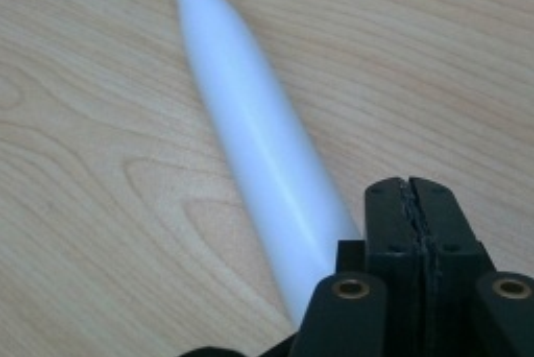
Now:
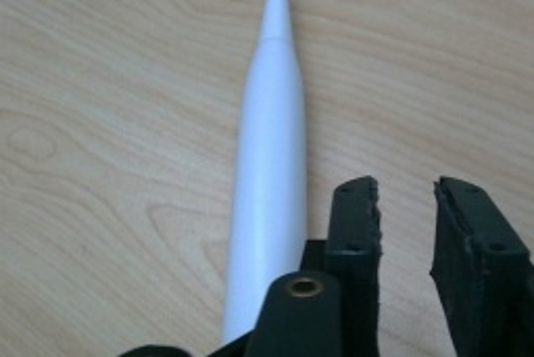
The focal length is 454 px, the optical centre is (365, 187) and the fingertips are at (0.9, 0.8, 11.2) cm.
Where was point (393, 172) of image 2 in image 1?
[400, 123]
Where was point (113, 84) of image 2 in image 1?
[88, 27]
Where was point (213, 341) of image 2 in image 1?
[193, 310]
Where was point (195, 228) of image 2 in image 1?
[174, 184]
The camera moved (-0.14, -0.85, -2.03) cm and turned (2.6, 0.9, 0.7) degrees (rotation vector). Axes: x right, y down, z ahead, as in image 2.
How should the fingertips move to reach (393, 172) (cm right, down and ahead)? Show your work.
Match in image 1: (400, 123)
Lens distortion: small
Corrected for the turn = (400, 123) rotated by (-2.6, -0.9, -0.7) degrees = (392, 144)
Parallax in y = 144 - 172 = -28 px
Pixels from centre = 144 - 187 = -43 px
Depth = (focal length * move down - pixels from centre * move ahead) / parallax = (454 * (-0.85) - (-43) * (-2.03)) / (-28) = (-385.9 - 87.29) / (-28) = -473.19 / (-28) = 16.9 cm
Right of the camera = (x - centre x) * depth / focal length = (393 - 365) * 16.9 / 454 = 1.0 cm
Down from the camera = (y - centre y) * depth / focal length = (172 - 187) * 16.9 / 454 = -0.6 cm
From the fingertips = (right, down, depth) - fingertips = (1.0, -0.6, 16.9) - (0.9, 0.8, 11.2) = (0.1, -1.4, 5.7) cm
Between the fingers? no
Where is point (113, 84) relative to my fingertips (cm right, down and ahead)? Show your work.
Match in image 1: (88, 27)
Lens distortion: small
Corrected for the turn = (88, 27) rotated by (-2.6, -0.9, -0.7) degrees = (80, 52)
Parallax in x = 80 - 113 = -33 px
Pixels from centre = 80 - 365 = -285 px
Depth = (focal length * move right - pixels from centre * move ahead) / parallax = (454 * (-0.14) - (-285) * (-2.03)) / (-33) = (-63.56 - 578.55) / (-33) = -642.11 / (-33) = 19.5 cm
Right of the camera = (x - centre x) * depth / focal length = (113 - 365) * 19.5 / 454 = -10.8 cm
Down from the camera = (y - centre y) * depth / focal length = (84 - 187) * 19.5 / 454 = -4.4 cm
From the fingertips = (right, down, depth) - fingertips = (-10.8, -4.4, 19.5) - (0.9, 0.8, 11.2) = (-11.7, -5.2, 8.3) cm
Between the fingers? no
